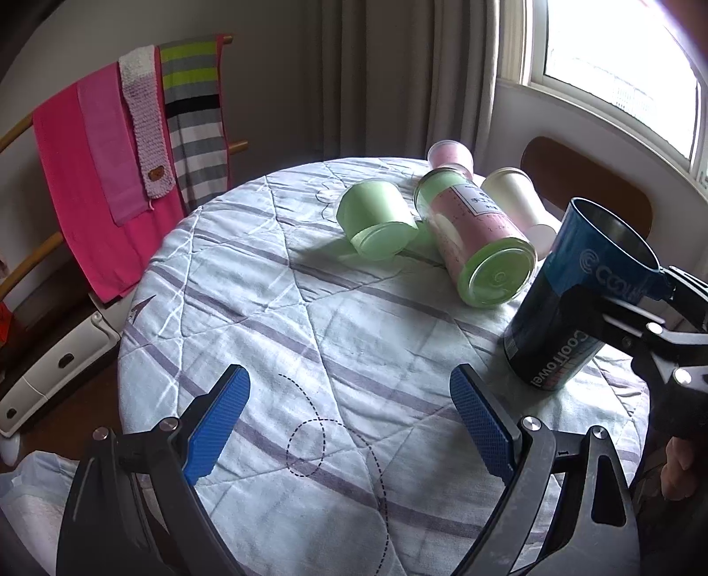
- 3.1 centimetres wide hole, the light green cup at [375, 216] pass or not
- no
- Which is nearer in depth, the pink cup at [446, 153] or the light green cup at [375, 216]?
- the light green cup
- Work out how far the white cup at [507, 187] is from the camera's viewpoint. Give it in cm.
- 23.3 centimetres
